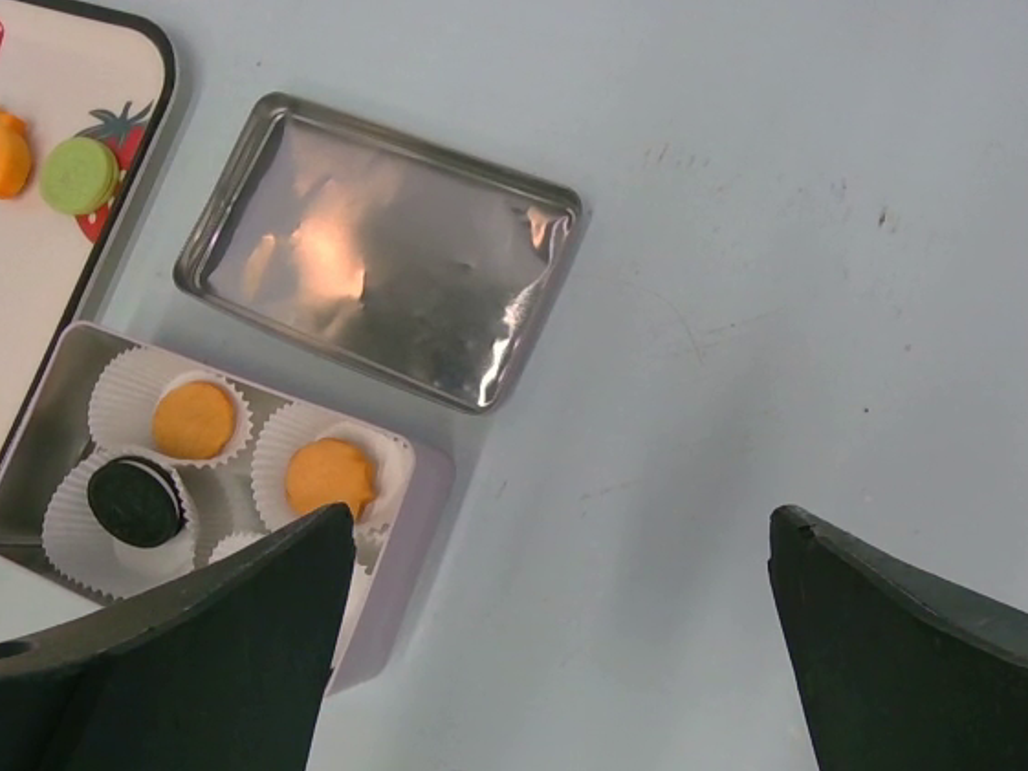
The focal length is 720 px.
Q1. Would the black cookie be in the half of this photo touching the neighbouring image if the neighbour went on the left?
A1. yes

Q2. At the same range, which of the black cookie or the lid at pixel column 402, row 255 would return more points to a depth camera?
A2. the lid

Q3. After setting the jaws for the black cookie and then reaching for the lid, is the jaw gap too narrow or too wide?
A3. too narrow

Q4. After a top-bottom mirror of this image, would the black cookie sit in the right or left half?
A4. left

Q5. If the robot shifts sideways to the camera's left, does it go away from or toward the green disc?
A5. toward

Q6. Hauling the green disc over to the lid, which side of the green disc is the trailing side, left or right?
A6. left

